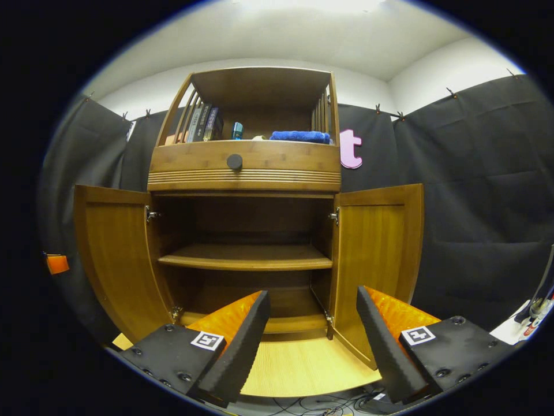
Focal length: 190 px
Measured from the camera, the shoe cabinet at (243, 173) is 0.484 metres away.
In this photo, of the point at (323, 163) and the point at (315, 252), the more distant one is the point at (315, 252).
For the point at (310, 143) versus the point at (227, 232), closer to the camera is the point at (310, 143).
The range from the camera to the point at (328, 160) is 0.499 metres.
Relative to the camera, the point at (381, 184) sits at a depth of 1.091 metres.
The Euclidean distance from the point at (323, 163) to the shoe cabinet at (243, 173) measures 0.226 metres.
